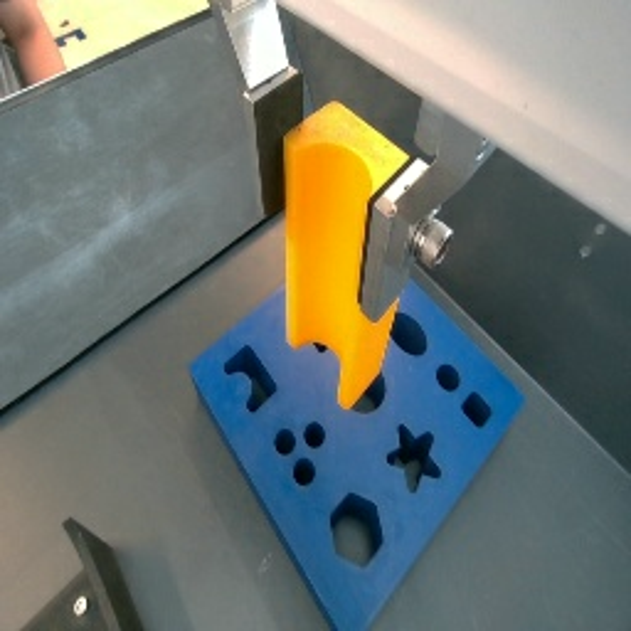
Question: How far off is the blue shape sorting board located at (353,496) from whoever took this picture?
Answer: About 32.2 centimeters from the camera.

